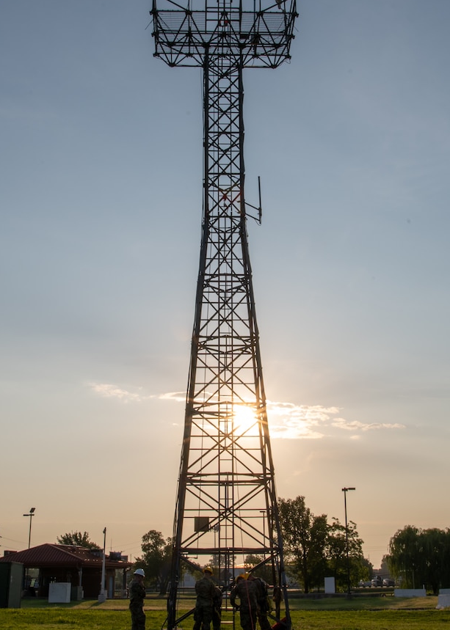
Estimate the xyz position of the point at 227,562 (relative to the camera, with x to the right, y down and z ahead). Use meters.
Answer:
(0.06, 7.05, 21.40)

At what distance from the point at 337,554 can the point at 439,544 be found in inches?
384

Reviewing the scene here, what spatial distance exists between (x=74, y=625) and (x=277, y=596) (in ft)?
19.3

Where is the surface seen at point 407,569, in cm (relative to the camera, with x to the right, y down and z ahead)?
(1615, 2256, 6658)

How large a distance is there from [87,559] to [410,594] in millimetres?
21485

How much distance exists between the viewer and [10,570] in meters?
30.2

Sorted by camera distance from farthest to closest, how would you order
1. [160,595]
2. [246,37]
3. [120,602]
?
[160,595] → [120,602] → [246,37]

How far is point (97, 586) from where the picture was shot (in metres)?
50.8

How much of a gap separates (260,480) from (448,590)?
3864 centimetres

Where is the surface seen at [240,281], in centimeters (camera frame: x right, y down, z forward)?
(50, -109, 2384)

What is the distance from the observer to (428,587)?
225 ft

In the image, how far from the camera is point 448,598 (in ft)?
111

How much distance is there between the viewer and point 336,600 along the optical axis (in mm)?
48939

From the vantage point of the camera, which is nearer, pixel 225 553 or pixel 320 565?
pixel 225 553

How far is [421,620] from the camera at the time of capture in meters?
24.2

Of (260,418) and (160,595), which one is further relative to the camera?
(160,595)

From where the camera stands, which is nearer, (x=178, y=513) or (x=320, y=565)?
(x=178, y=513)

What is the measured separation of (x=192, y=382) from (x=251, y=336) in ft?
7.77

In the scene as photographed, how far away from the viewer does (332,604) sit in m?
41.7

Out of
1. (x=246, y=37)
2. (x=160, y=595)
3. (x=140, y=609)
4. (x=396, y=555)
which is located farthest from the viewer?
(x=396, y=555)

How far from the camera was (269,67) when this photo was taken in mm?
26867

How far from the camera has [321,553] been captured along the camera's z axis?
70.9 meters

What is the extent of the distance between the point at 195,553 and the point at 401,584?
55049mm
